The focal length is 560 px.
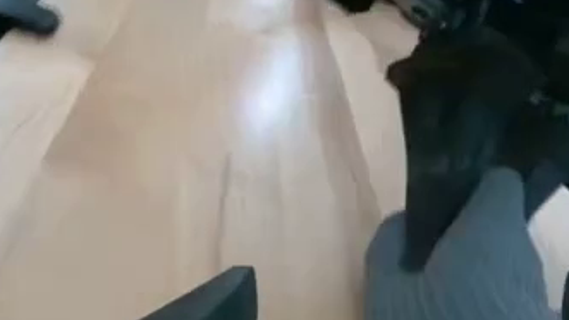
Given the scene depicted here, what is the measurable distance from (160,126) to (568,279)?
0.207 m

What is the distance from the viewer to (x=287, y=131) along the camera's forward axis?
0.979ft

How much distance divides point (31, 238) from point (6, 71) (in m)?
0.112

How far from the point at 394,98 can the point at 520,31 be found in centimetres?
18.7

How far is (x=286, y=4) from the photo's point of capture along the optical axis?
47.2 cm

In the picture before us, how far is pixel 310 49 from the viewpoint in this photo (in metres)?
0.403

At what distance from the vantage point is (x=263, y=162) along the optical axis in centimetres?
26.7

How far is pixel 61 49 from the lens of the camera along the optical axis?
30.7 centimetres

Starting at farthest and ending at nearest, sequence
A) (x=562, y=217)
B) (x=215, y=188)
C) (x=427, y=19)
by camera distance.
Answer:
(x=562, y=217)
(x=215, y=188)
(x=427, y=19)

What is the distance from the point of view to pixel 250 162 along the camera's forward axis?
0.867 feet

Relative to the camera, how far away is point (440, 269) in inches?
6.75

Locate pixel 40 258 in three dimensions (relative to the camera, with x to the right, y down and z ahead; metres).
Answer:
(-0.077, 0.032, 0.189)

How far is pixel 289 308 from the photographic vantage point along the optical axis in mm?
195

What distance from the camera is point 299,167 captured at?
0.273 m

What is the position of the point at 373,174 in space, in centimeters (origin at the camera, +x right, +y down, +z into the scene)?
(4.6, 0.8, 28.5)

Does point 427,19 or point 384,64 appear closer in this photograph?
point 427,19

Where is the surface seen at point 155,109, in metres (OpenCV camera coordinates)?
(-0.061, -0.024, 0.281)

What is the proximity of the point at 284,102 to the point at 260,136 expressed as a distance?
45 mm

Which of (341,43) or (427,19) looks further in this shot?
(341,43)

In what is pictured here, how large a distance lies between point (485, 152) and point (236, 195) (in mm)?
105

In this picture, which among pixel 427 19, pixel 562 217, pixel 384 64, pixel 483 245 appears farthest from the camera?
pixel 384 64

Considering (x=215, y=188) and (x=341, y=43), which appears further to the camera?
(x=341, y=43)

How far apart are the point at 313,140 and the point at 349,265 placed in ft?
0.304
